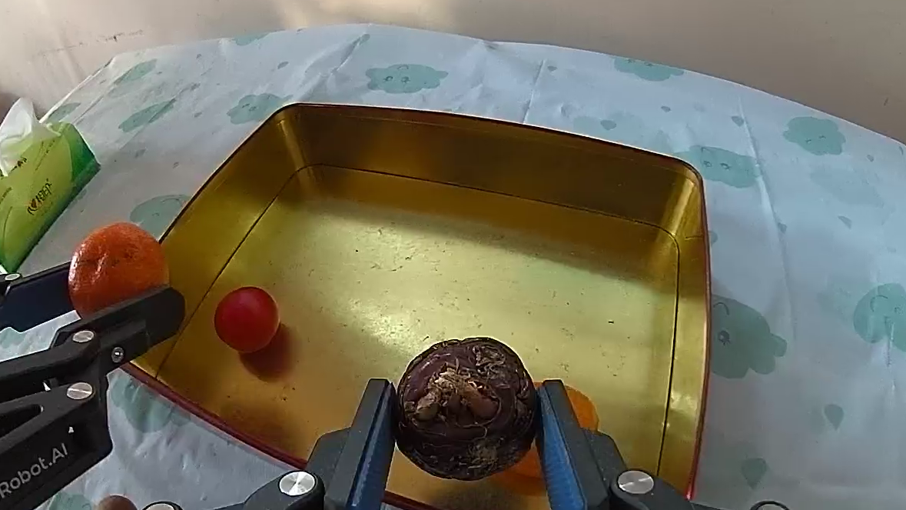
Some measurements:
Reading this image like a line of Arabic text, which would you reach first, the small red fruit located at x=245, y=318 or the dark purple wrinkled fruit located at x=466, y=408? The dark purple wrinkled fruit.
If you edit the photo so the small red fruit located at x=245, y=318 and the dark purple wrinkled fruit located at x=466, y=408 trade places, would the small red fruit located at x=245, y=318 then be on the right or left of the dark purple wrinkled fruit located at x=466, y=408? Right.
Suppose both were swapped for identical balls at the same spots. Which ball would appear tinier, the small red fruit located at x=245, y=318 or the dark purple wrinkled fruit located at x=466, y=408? The small red fruit.
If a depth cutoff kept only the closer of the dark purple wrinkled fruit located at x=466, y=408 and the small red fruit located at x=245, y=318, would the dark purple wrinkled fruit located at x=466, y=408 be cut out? No.
